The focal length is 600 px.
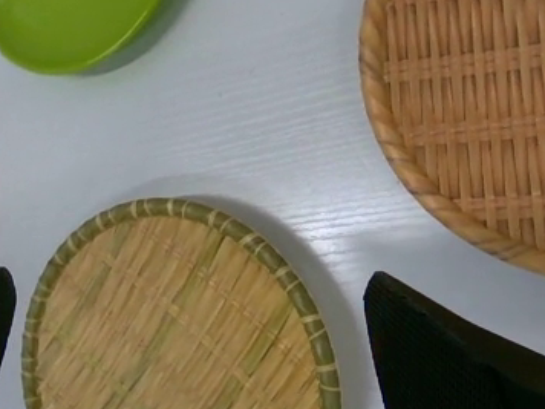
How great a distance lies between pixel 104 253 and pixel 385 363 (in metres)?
0.202

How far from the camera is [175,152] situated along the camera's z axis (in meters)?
0.305

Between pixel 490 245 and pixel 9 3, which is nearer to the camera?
pixel 490 245

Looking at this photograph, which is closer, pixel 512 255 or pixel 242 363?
pixel 512 255

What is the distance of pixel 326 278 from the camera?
0.898ft

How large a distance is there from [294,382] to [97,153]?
161 mm

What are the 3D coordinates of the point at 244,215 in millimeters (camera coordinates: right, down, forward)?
(-14, 5, 290)

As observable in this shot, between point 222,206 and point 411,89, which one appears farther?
point 222,206

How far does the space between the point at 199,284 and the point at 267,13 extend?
0.133 metres

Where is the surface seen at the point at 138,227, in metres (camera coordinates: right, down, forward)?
(-0.067, 0.011, 0.293)

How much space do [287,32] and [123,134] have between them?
0.103m

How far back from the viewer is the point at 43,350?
0.315 metres

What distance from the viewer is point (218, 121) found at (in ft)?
0.971

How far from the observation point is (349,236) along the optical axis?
27.0 centimetres

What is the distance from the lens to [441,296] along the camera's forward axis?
0.255m

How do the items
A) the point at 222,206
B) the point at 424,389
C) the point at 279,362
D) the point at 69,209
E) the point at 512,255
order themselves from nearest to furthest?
the point at 424,389, the point at 512,255, the point at 279,362, the point at 222,206, the point at 69,209

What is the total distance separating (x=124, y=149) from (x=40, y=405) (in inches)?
5.76

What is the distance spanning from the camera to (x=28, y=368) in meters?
0.314

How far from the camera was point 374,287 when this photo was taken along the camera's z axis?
0.473 feet

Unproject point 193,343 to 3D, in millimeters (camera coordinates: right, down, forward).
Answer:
(-39, 68, 290)

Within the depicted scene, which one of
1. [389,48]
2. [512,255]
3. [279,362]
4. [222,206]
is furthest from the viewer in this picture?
[222,206]

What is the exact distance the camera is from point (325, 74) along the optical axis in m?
0.275
